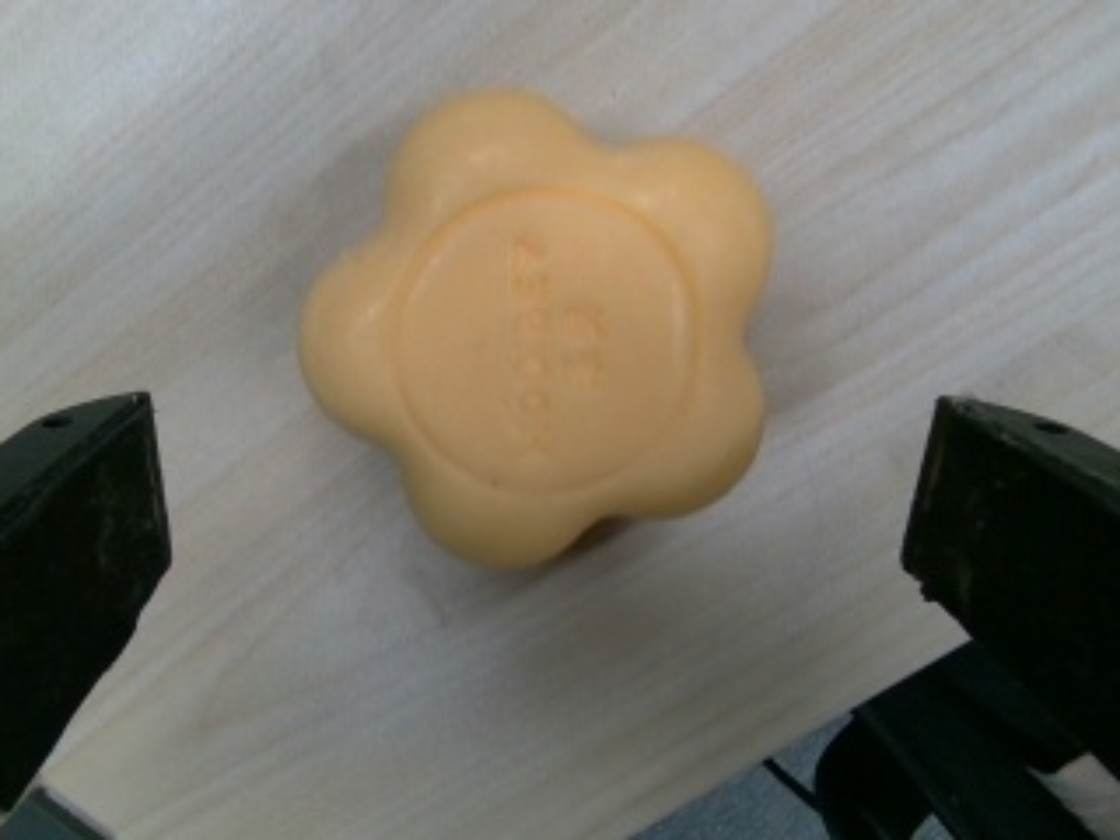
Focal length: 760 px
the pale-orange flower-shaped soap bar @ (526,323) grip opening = 0.06 metres
